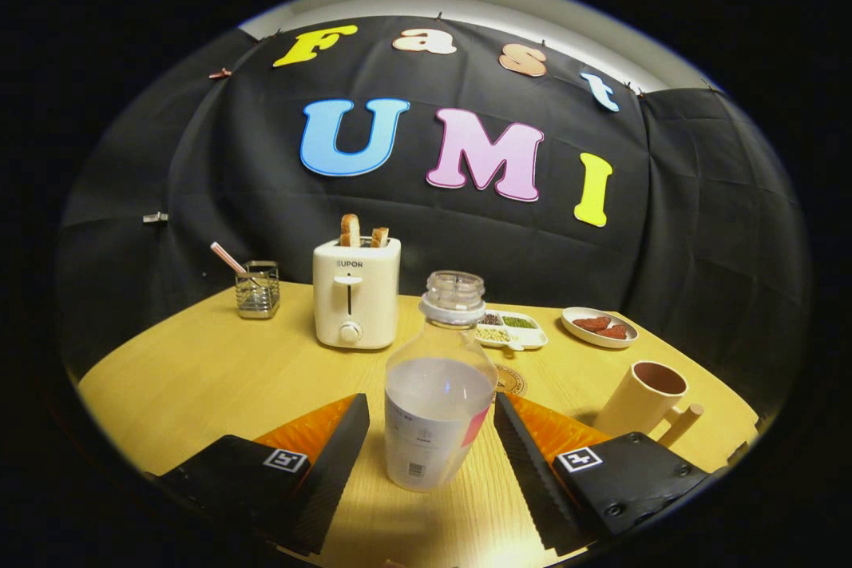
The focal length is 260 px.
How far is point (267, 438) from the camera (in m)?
0.077
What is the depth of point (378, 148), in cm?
60.5
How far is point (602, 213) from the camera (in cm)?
80.1
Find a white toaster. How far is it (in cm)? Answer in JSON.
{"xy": [356, 293], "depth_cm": 33.2}
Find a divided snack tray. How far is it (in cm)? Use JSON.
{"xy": [512, 327], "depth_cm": 49.6}
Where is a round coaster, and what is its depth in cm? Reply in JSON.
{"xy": [512, 381], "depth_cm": 33.6}
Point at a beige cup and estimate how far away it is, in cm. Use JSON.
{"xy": [645, 398], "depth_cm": 16.4}
